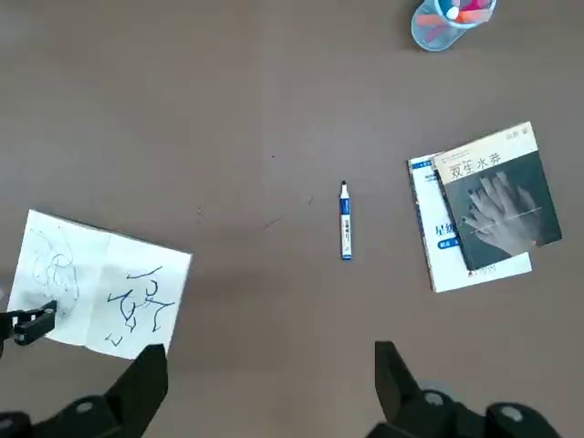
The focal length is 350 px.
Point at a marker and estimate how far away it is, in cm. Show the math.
Pixel: (345, 201)
Edges: (343, 181), (347, 259)
Span in the image = √((347 - 343)² + (259 - 181)²) = 78 px
True span ≈ 13.6 cm
Depth = focal length × true span / span in the image = 350 × 13.6 / 78 = 61.0 cm
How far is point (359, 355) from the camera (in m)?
0.635
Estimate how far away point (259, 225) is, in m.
0.614
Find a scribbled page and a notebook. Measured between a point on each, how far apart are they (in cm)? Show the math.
Scribbled page: at (142, 278), depth ≈ 60.9 cm
Notebook: at (116, 285), depth ≈ 60.9 cm
Gap in the image plane ≈ 4.7 cm
Depth gap = 60.9 - 60.9 = 0.0 cm
Straight-line distance = √(gap in the image plane² + depth gap²) = √(4.7² + 0.0²) = 4.7 cm
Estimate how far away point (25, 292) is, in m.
0.617
